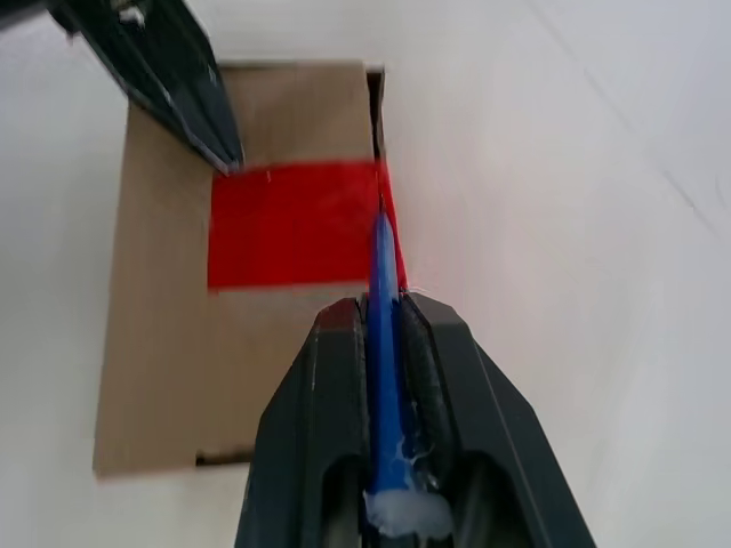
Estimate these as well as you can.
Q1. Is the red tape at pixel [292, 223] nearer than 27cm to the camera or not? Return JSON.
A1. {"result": true}

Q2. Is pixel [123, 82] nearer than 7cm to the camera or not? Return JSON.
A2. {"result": false}

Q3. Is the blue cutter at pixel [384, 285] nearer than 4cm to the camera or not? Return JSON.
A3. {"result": false}

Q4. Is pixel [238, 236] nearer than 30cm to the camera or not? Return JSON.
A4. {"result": true}

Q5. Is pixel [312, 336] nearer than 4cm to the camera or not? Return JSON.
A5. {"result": false}

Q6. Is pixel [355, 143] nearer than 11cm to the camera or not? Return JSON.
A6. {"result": false}

